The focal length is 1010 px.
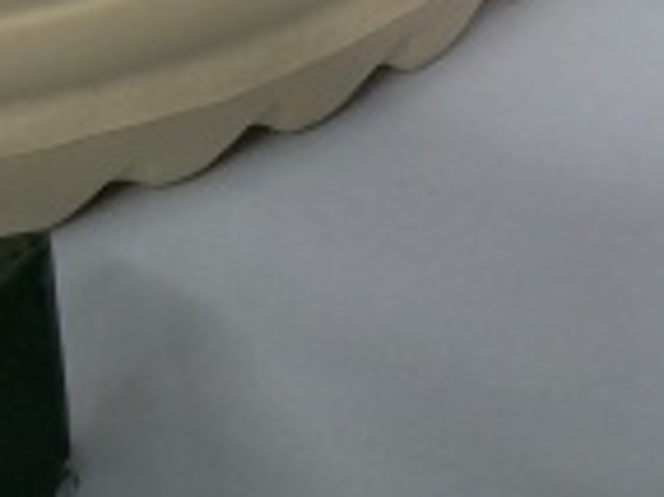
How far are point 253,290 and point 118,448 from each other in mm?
21

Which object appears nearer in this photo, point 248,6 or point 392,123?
point 248,6

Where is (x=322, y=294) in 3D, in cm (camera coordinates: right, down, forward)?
(-0.1, 0.5, 11.2)

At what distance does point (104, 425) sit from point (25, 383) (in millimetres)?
29

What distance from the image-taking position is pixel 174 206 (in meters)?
0.119

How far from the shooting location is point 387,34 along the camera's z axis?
0.111 m

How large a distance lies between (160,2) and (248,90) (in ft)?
0.051

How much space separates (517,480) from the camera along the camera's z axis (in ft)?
0.331

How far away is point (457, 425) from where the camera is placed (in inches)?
4.10

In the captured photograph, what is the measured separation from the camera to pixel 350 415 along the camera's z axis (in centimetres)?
10.6

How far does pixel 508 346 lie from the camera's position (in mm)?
107

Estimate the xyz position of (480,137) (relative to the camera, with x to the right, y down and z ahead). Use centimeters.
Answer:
(1.8, -1.3, 11.8)

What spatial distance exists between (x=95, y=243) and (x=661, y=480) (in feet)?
0.219

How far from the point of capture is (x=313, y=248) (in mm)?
114

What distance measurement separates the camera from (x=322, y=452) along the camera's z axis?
105 mm

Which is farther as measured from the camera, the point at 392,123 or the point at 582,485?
the point at 392,123

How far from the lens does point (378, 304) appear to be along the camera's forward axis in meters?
0.111

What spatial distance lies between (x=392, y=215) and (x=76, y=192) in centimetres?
3.4

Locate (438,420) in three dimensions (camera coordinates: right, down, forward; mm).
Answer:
(11, 18, 105)
